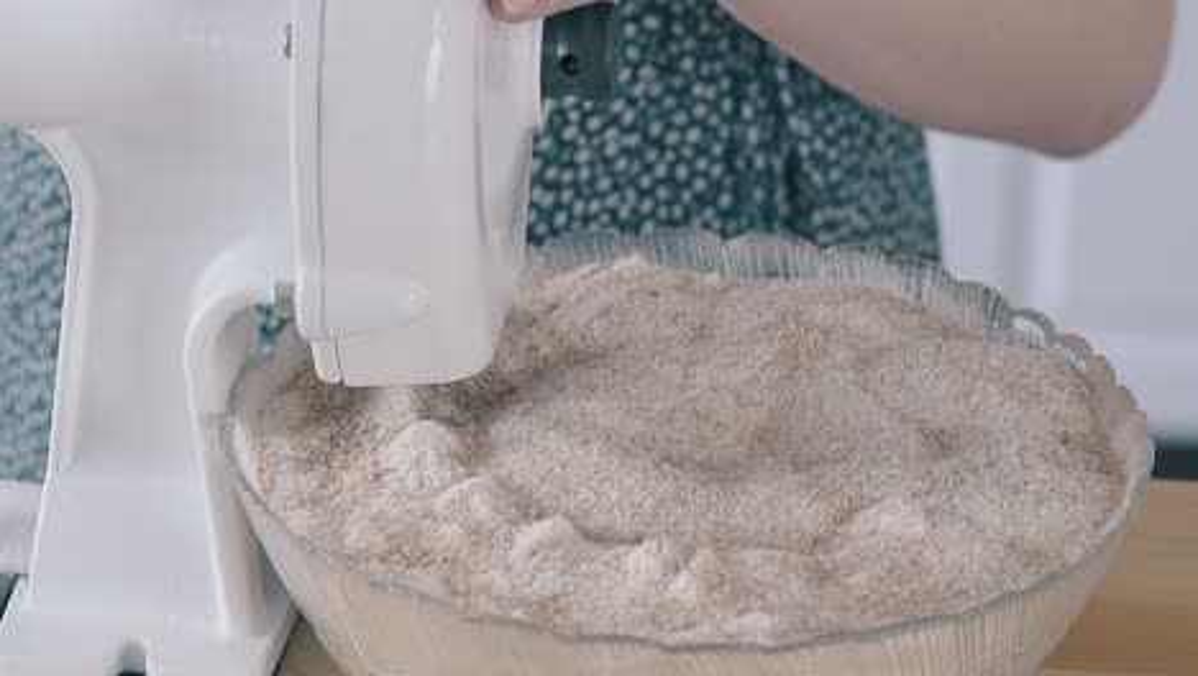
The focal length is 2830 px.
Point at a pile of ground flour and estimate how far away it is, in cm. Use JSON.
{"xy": [705, 459], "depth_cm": 73.7}
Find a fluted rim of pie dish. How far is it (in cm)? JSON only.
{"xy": [828, 267], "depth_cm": 84.2}
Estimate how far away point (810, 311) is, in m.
0.803
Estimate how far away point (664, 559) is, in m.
0.678
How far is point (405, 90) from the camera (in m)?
0.670
